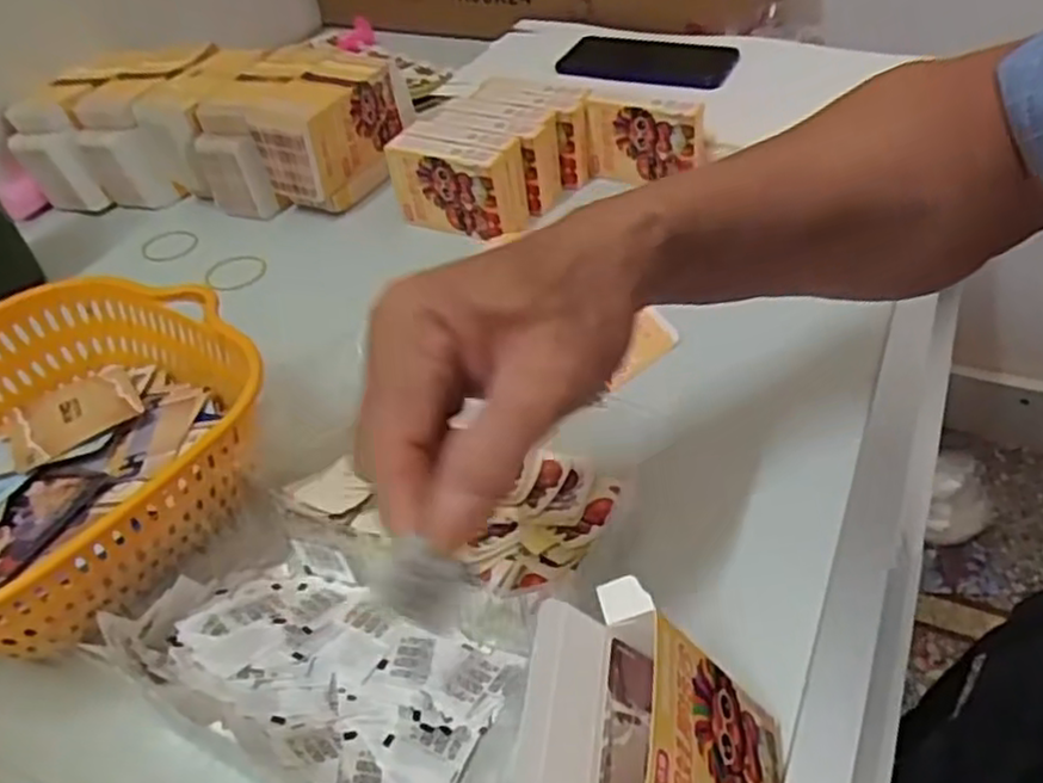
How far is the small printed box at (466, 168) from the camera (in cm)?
61.1
